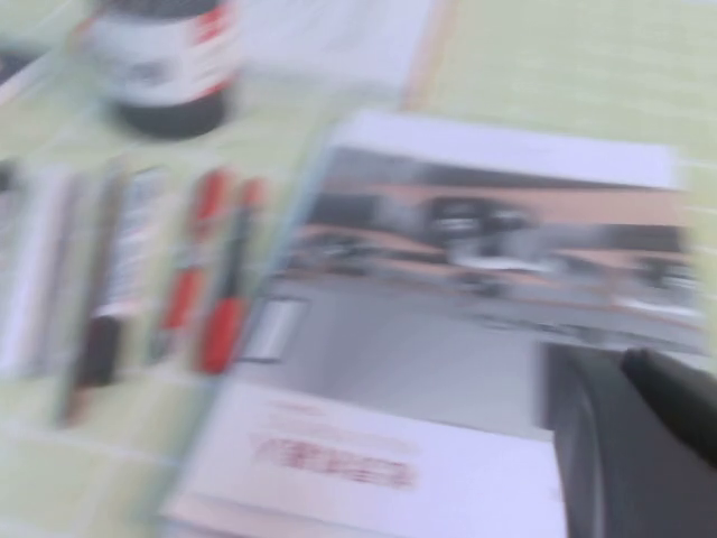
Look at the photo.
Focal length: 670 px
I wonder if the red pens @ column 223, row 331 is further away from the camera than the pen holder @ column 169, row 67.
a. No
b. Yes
a
